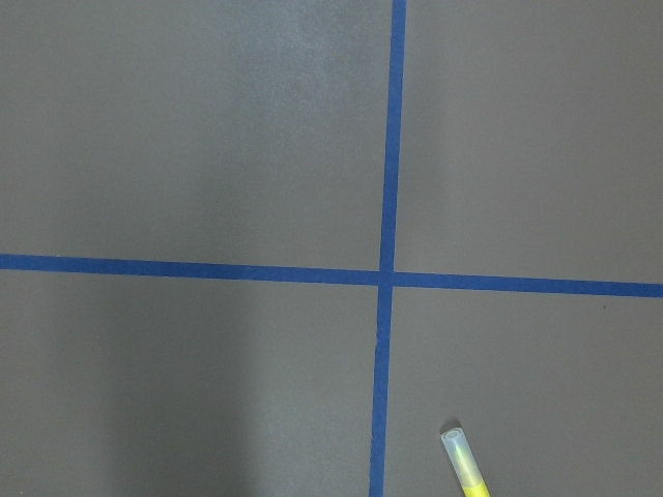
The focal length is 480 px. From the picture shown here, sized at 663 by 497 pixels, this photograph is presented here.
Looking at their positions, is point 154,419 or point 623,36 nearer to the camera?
point 154,419

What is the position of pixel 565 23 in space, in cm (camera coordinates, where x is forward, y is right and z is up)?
(34.4, 16.9, 16.2)

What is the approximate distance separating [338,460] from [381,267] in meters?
0.134

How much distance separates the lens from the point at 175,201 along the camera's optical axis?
32.0 centimetres

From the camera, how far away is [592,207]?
34.2 cm

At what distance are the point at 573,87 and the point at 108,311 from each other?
0.359 meters

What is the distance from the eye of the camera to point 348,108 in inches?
13.02

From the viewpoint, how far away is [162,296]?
1.042 ft

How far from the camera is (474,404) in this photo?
331 millimetres

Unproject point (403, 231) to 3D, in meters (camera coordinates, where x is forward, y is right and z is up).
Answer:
(0.331, 0.050, 0.011)

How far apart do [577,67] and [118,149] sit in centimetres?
32.7

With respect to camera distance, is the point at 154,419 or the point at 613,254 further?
the point at 613,254

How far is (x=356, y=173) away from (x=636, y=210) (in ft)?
0.672

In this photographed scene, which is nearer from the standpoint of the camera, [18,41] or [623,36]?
[18,41]

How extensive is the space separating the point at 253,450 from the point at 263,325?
0.084 m

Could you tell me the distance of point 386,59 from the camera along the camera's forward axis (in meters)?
0.334

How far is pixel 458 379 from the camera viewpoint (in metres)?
0.331

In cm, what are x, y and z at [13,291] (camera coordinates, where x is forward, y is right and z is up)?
(31.1, -20.7, -2.9)

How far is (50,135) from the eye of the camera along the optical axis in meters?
0.316

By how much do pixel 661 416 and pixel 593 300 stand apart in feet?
0.321

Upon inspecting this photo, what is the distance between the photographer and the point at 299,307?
0.324 metres
